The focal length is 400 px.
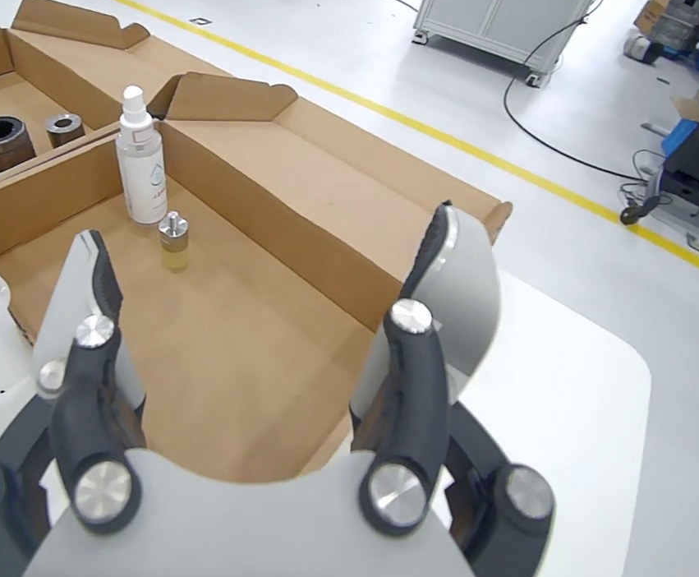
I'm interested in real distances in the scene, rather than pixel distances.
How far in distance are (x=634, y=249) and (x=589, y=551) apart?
1.723 meters

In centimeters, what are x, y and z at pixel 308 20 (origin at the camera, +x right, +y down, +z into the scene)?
(-26.8, -188.7, 251.8)

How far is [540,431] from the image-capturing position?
0.365 m

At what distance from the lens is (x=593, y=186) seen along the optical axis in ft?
6.335

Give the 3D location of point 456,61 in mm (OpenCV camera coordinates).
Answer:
(726, -1516, 2583)

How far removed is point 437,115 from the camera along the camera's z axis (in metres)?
2.008

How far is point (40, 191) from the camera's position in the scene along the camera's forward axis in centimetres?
30.3

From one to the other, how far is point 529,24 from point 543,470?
2.723 m

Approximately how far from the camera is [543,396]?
387 millimetres

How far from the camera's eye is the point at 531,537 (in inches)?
3.13

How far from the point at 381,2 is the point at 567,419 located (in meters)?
3.839

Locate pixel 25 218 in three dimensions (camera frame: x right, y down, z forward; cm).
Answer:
(-29.9, -6.0, 30.7)

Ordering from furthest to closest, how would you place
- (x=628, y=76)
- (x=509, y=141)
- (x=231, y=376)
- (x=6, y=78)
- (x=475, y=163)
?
(x=628, y=76), (x=509, y=141), (x=475, y=163), (x=6, y=78), (x=231, y=376)

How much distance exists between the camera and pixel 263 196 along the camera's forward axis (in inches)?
14.14

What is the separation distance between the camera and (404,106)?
198.4cm

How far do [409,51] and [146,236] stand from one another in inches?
107.79

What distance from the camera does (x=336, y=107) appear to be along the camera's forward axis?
1.804 meters

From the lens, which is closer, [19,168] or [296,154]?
[19,168]

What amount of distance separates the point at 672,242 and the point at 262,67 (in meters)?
2.045

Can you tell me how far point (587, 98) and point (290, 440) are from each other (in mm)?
3168

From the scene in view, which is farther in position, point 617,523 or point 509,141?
point 509,141

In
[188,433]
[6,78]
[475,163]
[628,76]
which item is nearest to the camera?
[188,433]

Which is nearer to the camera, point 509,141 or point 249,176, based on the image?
point 249,176
